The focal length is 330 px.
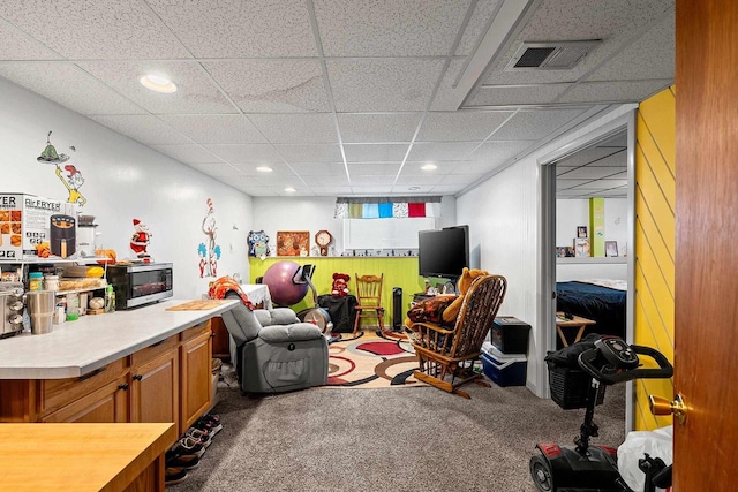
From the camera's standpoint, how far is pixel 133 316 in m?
2.23

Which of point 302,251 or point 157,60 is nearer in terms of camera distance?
point 157,60

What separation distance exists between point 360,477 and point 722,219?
207 cm

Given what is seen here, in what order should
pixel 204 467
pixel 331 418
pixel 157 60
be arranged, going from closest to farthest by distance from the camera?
pixel 157 60, pixel 204 467, pixel 331 418

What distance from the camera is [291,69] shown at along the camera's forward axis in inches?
70.5

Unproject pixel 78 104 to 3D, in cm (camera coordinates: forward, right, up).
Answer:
(220, -191, 93)

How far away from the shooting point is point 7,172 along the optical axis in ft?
6.18

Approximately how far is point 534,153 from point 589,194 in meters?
3.86

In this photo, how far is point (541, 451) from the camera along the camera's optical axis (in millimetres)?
1888

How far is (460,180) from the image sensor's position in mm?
4703

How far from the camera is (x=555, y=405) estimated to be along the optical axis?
2.89 meters

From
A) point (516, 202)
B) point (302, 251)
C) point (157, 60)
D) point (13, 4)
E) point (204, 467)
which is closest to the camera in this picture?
point (13, 4)

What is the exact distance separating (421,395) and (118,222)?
118 inches

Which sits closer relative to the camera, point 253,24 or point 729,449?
point 729,449

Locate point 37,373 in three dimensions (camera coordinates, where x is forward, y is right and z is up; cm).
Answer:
(124, -123, -48)

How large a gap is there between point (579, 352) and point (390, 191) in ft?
13.1

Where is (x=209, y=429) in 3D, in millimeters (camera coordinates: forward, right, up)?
(2414, -1155, -1325)

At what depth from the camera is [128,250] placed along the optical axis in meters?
2.89

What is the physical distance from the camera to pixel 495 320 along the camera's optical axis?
348cm

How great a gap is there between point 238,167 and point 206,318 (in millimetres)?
2220

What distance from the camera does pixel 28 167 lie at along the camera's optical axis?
2002mm

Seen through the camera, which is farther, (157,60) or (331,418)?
(331,418)

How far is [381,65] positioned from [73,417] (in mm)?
2164
